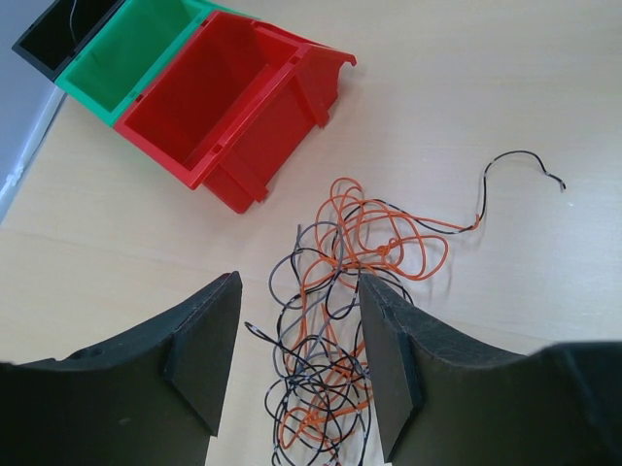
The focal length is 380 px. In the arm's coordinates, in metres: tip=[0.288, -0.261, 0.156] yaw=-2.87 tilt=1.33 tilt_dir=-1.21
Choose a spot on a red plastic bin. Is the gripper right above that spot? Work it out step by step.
Red plastic bin: at (221, 118)
Going straight down, the gripper lands at: (373, 337)
Error right in the picture ≈ -0.146 m
Error up in the picture ≈ 0.234 m
Picture right, in the arm's axes = (cos(yaw), sin(yaw)) = (cos(-2.87), sin(-2.87)) = (-0.963, -0.268)
Picture up, in the arm's axes = (-sin(yaw), cos(yaw)) = (0.268, -0.963)
Move = error right · picture right + error up · picture up = -0.146 · (-0.963, -0.268) + 0.234 · (0.268, -0.963) = (0.203, -0.186) m
Goal = tip + move = (0.288, -0.261) + (0.203, -0.186) = (0.491, -0.447) m
Length of the move = √(0.203² + (-0.186)²) = 0.275 m
Lined up (within 0.02 m)? 0.275 ≥ 0.02, so no
